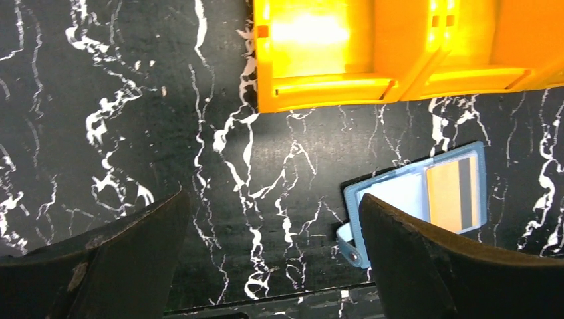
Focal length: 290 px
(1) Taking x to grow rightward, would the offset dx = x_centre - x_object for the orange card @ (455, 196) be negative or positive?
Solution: Negative.
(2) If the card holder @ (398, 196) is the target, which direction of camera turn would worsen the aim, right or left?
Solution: Left.
